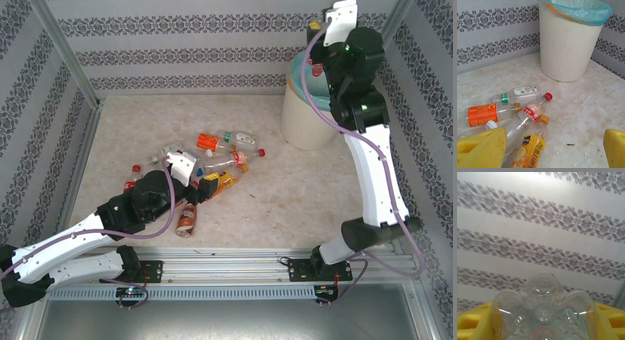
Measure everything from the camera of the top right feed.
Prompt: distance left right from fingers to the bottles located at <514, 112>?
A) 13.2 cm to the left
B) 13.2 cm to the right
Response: A)

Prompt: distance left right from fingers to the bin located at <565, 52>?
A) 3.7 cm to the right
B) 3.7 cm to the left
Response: A)

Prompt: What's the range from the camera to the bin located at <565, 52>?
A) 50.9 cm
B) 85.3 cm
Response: A)

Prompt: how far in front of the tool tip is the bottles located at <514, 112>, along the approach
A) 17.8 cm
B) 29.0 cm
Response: B)

